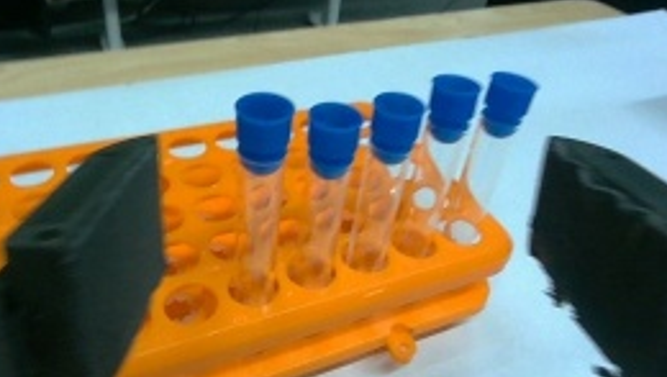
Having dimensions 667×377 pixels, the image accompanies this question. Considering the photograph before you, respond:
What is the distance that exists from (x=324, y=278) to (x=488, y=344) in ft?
0.309

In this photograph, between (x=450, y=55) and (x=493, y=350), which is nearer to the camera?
(x=493, y=350)

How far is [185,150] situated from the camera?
0.880ft

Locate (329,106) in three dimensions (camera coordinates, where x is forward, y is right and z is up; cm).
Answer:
(16.7, -0.1, 2.5)

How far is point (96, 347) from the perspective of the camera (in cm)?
7.1

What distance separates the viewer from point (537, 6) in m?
0.675

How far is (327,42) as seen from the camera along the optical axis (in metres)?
0.524

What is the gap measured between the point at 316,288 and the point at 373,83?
258mm

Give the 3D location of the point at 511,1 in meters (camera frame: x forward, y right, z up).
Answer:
(1.532, 0.487, 0.516)

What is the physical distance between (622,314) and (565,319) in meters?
0.206

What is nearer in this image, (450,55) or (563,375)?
(563,375)

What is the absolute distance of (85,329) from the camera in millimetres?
69

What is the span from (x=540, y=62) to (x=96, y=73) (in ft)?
1.237

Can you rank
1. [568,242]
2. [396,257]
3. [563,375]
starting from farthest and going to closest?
[563,375] > [396,257] > [568,242]

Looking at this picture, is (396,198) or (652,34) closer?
(396,198)

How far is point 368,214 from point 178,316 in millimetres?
76

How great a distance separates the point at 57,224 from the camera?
6.7 cm

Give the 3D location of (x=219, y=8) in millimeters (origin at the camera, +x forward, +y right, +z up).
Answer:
(2043, -433, 679)

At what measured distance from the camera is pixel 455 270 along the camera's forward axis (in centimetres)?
22.2

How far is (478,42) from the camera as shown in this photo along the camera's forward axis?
0.515 m

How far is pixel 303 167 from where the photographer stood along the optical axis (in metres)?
0.257

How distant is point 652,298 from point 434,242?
154 mm

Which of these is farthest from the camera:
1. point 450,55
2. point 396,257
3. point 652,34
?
point 652,34
